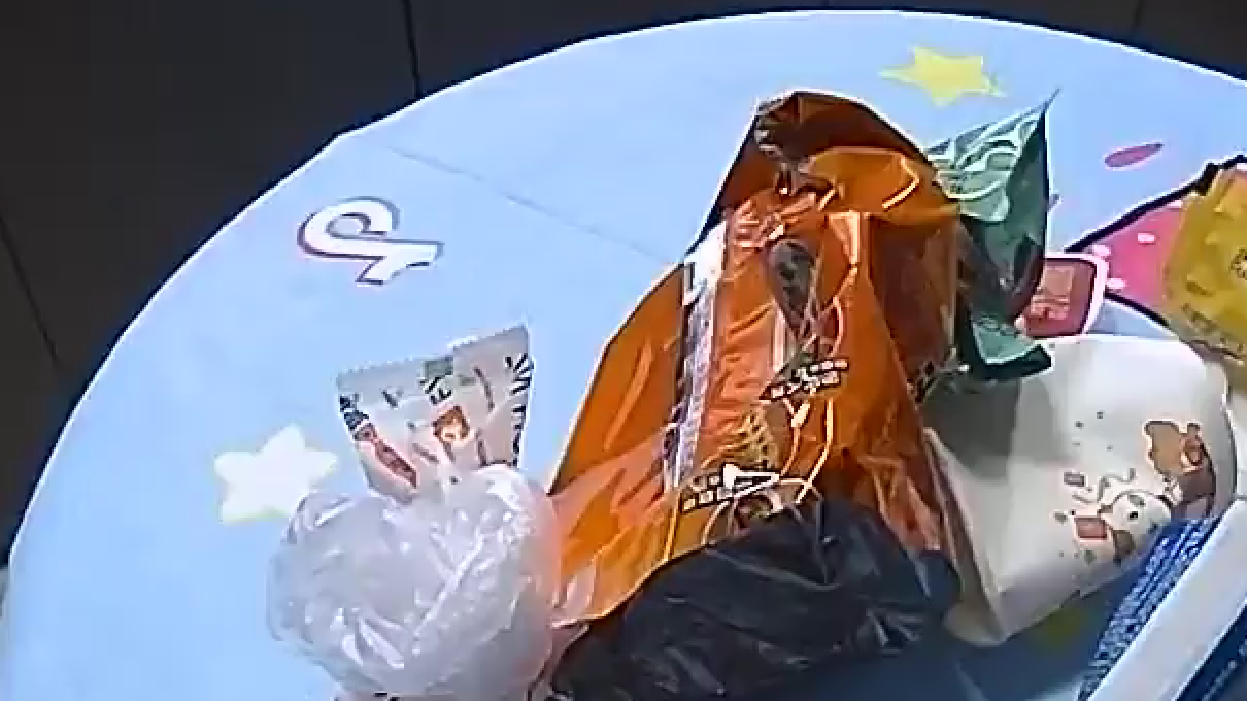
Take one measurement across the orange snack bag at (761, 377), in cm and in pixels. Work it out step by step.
Physical span ≈ 13.2 cm
Edge pixels: (745, 690), (776, 99)
Apparent span = √((776 - 745)² + (690 - 99)²) = 592 px
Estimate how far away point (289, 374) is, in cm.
37.9
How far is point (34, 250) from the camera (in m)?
0.885
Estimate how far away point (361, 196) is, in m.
0.446
